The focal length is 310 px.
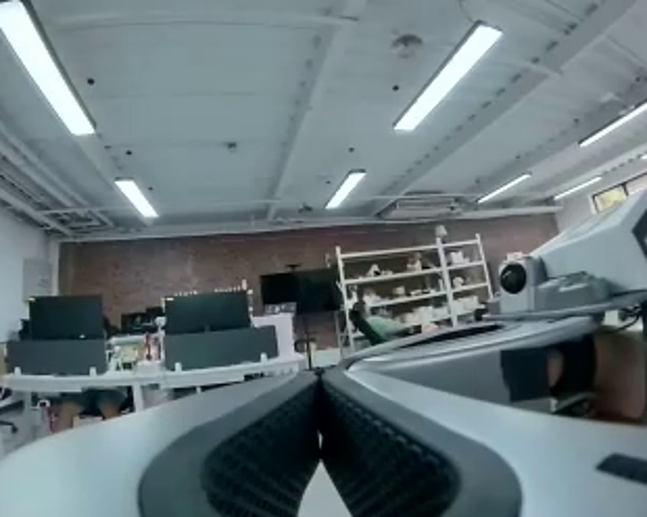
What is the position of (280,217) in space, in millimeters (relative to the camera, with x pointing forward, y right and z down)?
(4755, -662, -627)

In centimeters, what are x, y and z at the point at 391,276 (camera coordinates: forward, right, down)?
(469.8, 102.6, 27.6)

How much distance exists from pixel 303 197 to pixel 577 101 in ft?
12.283

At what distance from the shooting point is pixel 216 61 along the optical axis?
1.898 meters

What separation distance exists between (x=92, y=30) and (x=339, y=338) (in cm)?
471.3

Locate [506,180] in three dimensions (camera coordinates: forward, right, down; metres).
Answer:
(4.303, 2.808, -1.147)

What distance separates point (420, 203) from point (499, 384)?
493.9cm

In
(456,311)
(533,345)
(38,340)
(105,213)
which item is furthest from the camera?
(456,311)

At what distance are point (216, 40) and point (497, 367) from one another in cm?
231.2

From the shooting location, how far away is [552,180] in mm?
4462

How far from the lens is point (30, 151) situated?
2.181 m

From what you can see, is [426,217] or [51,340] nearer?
[51,340]

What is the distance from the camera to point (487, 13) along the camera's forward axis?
5.515ft

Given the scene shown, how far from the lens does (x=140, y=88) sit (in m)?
1.974

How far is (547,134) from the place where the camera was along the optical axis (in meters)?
3.468

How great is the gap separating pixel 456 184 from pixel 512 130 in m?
1.485

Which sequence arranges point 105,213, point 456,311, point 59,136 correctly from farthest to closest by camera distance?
point 456,311, point 105,213, point 59,136

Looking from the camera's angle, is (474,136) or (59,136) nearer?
(59,136)

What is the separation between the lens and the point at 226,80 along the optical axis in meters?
2.102

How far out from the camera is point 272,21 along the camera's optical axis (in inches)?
64.97

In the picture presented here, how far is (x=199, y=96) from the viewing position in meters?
2.233

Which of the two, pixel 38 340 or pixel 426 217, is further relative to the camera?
pixel 426 217

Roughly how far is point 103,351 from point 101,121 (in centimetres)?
192.4
